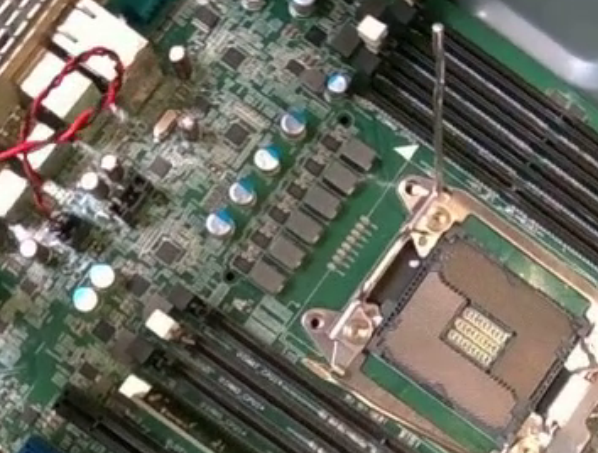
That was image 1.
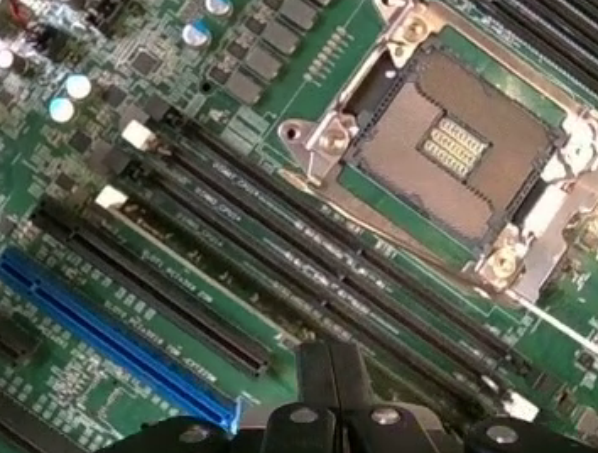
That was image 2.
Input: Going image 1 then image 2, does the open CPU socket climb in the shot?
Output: Yes
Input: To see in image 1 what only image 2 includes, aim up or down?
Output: Down
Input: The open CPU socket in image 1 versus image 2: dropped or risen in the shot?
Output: Dropped
